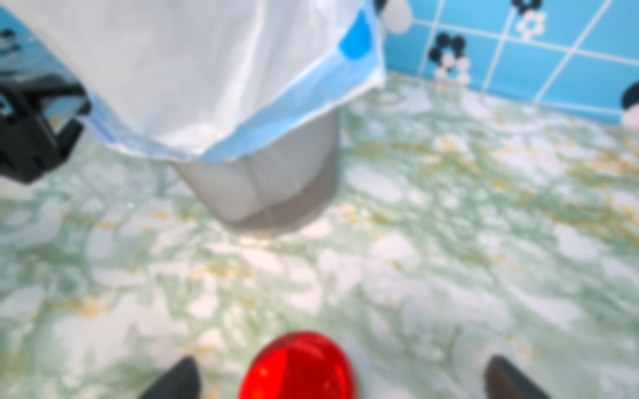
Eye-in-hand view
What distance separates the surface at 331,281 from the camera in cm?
33.0
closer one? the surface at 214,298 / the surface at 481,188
surface at 214,298
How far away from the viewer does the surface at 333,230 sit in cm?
36.7
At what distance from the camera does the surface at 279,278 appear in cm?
33.7
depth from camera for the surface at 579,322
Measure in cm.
28.2
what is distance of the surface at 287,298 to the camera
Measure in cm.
32.3
